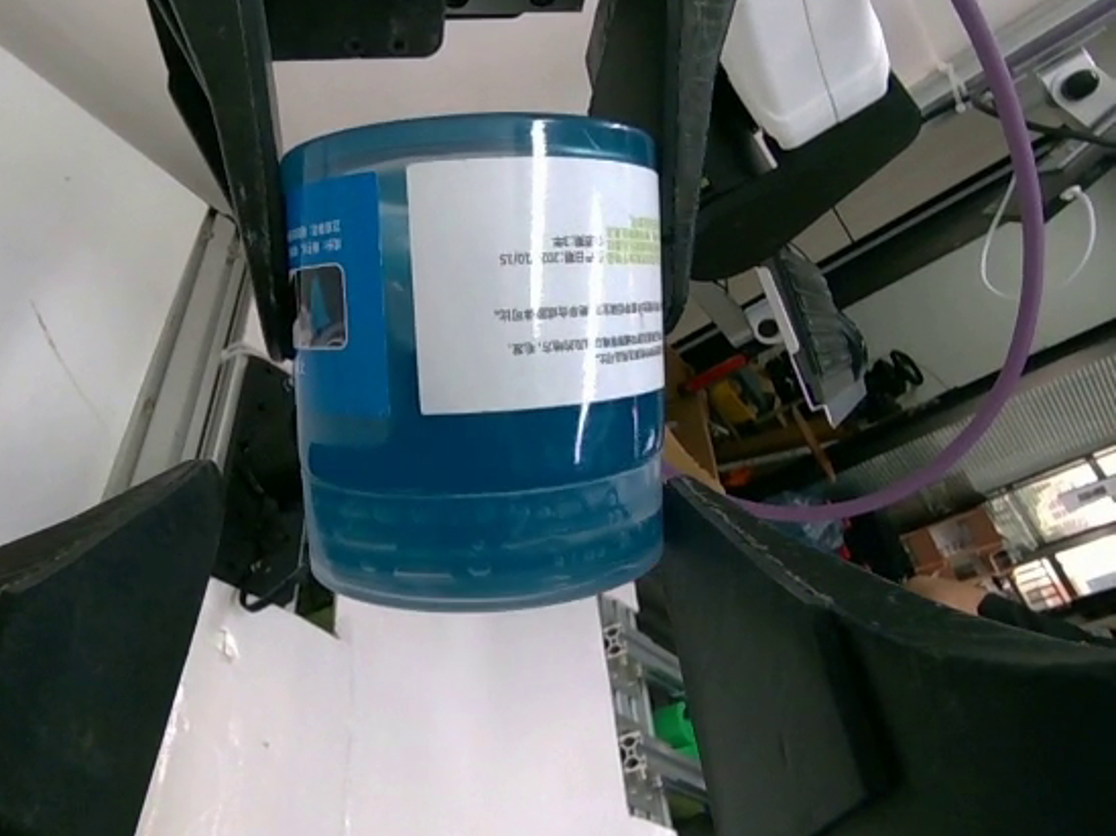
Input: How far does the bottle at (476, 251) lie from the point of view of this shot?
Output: Roughly 11.1 cm from the viewpoint.
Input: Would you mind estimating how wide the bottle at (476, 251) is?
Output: Just about 5.9 cm.
